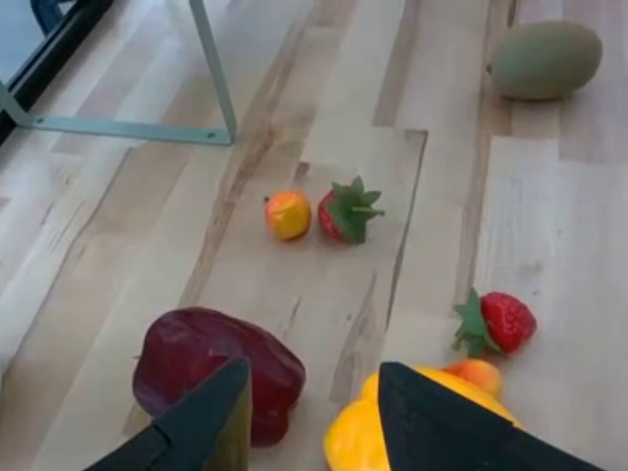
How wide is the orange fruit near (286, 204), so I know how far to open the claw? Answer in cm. Approximately 2.9 centimetres.
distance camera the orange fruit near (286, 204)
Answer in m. Approximately 0.326 metres.
